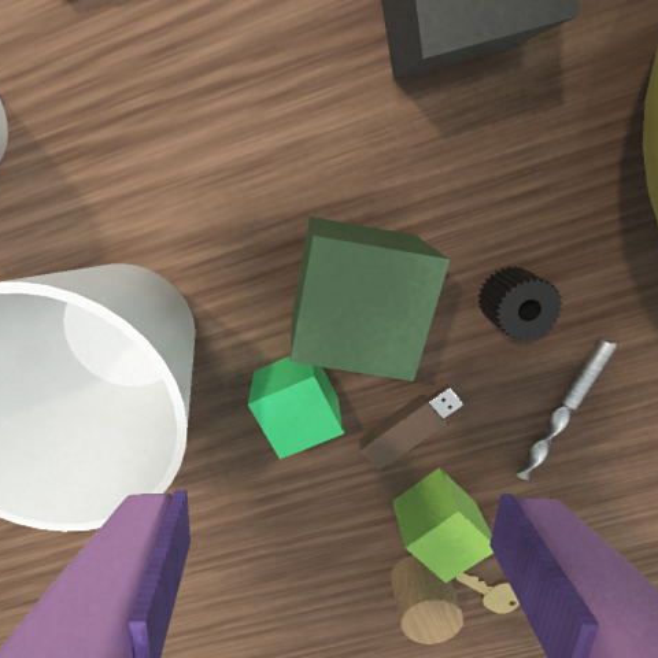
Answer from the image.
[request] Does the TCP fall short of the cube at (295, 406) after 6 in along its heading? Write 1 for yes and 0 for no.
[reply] 0
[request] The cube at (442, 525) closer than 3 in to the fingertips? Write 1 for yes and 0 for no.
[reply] 0
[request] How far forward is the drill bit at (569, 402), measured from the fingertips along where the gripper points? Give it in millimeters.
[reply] Approximately 132 mm.
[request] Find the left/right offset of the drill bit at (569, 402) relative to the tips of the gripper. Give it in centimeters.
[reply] My estimate is 12.4 cm to the right.
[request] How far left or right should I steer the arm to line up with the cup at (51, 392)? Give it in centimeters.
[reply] 11.0 cm to the left, more or less.
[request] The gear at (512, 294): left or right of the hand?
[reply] Right for the gear at (512, 294).
